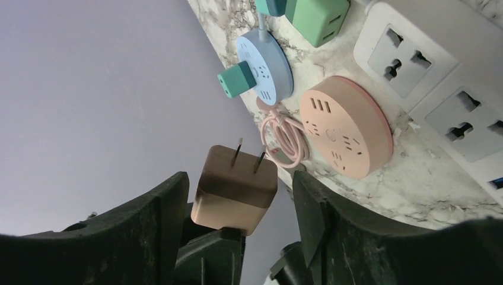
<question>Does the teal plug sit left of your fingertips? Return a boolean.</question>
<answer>true</answer>
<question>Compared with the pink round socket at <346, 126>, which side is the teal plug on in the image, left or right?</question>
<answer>left</answer>
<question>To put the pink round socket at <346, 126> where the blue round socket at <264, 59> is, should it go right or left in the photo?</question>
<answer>left</answer>
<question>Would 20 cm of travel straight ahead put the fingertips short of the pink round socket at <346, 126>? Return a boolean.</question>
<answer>false</answer>
